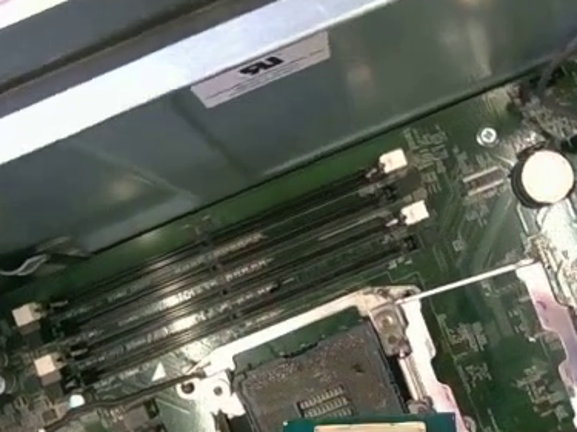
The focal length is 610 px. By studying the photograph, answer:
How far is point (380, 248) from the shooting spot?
0.233 metres

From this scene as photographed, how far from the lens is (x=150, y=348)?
0.238 m

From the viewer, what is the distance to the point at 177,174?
187 millimetres

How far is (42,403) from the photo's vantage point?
9.54 inches

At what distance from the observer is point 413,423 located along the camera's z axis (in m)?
0.151

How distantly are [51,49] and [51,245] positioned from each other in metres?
0.145

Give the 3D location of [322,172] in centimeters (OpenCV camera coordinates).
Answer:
(1.3, -1.6, 23.9)

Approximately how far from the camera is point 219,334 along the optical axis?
9.36 inches

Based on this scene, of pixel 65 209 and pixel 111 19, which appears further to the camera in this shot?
pixel 65 209

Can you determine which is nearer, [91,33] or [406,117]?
[91,33]

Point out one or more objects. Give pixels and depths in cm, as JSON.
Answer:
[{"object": "cpu cover", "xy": [566, 332], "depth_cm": 22.5}]

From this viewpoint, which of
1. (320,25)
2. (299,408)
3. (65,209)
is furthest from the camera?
(299,408)

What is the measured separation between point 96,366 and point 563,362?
0.596 feet

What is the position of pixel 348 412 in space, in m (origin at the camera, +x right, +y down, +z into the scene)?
(0.023, 0.076, 0.229)

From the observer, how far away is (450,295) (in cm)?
23.2

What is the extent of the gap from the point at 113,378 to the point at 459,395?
0.136 m

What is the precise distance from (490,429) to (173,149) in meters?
0.161

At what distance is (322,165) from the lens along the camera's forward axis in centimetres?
23.9
